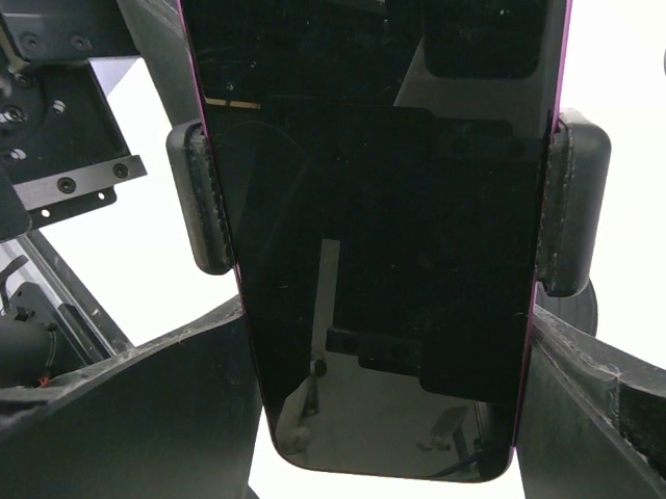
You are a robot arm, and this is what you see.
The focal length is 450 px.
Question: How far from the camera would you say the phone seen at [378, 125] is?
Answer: It's about 8.9 centimetres away.

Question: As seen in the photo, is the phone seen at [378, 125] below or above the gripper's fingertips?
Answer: In the photo, the phone seen at [378, 125] is above the gripper's fingertips.

